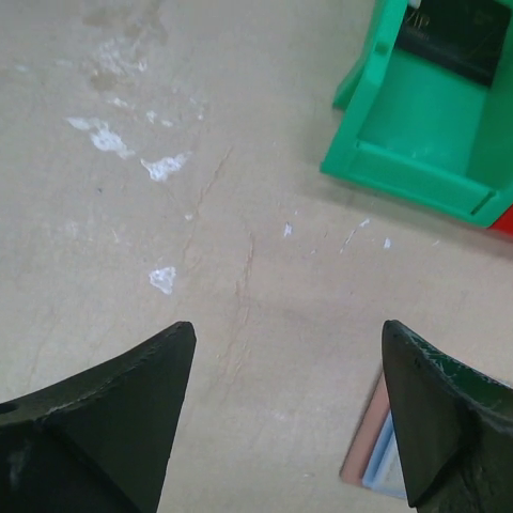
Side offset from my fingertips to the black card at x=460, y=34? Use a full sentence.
For the fingers to line up with the black card at x=460, y=34, the hand should shift 4.6 inches right.

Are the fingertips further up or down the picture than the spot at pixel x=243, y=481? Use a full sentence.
In the picture, the fingertips appear further up.

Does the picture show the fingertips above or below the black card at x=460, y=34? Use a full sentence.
In the picture, the fingertips are below the black card at x=460, y=34.

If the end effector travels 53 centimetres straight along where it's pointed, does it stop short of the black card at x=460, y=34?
No.

